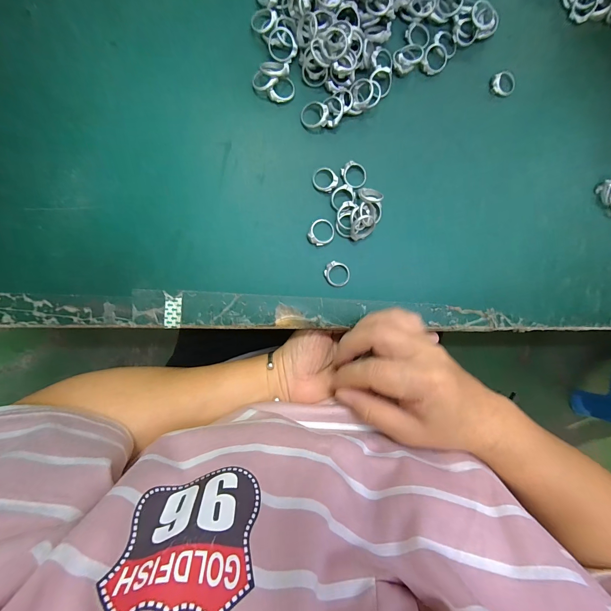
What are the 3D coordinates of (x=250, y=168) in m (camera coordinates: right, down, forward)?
(-0.045, -0.113, 0.252)

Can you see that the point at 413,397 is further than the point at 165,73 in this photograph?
No

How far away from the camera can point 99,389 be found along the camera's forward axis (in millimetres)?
228

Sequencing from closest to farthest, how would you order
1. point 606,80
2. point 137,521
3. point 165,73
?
point 137,521, point 165,73, point 606,80

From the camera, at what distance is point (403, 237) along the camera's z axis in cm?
26.7

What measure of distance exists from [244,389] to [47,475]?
5.27 inches

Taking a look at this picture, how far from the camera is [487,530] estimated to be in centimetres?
17.9

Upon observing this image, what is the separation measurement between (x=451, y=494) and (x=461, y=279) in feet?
0.557

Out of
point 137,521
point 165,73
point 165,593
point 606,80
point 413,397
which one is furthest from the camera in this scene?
point 606,80

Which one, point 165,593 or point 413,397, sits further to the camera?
point 413,397

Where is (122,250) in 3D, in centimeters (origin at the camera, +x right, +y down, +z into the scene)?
(-14.5, -4.4, 24.2)

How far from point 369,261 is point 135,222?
7.64 inches

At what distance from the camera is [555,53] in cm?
27.1

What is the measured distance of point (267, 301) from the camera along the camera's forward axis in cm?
25.2

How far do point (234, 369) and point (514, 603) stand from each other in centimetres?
21.9

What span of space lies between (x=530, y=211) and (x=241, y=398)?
11.99 inches

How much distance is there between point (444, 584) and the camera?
0.149 metres

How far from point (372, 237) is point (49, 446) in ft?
0.824

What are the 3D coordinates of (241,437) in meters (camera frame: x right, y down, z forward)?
(-0.040, 0.082, 0.190)

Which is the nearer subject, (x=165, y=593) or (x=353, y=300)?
(x=165, y=593)

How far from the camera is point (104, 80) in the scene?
9.37 inches

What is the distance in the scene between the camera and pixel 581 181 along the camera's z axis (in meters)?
0.281

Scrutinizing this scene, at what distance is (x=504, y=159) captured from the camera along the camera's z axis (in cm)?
27.5
